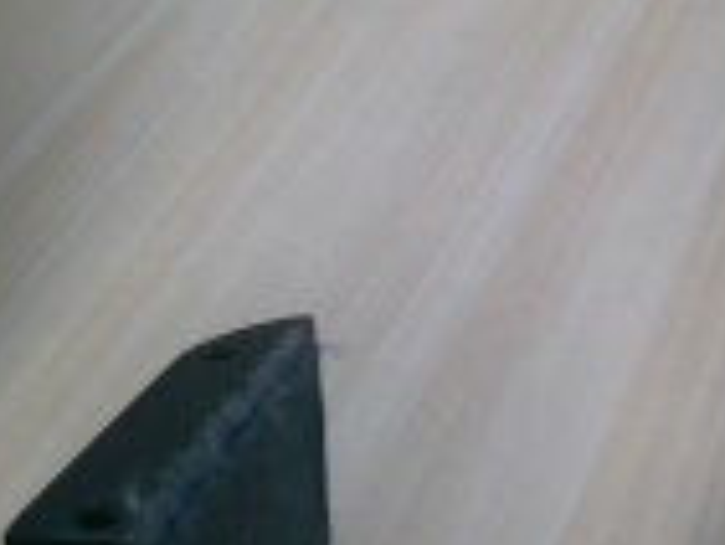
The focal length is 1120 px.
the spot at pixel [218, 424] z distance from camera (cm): 8.5
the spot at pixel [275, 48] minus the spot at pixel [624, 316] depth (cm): 4.9
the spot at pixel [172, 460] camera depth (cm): 8.0
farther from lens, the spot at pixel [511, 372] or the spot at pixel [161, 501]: spot at pixel [511, 372]
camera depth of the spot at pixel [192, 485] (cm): 7.8
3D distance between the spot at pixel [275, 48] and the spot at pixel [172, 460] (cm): 16.9
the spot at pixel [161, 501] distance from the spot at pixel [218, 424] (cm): 1.0
